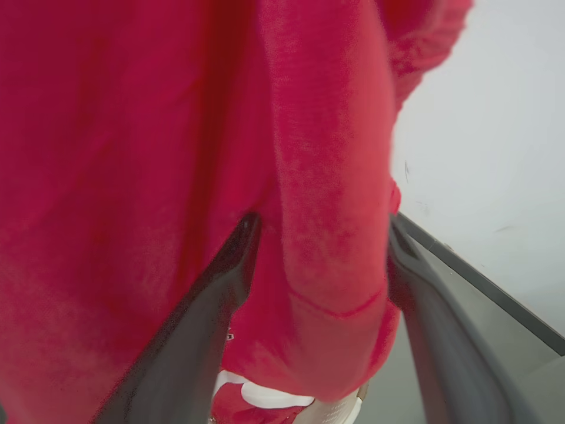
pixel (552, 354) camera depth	632 mm
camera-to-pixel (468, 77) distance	575 mm
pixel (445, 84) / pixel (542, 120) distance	202 mm
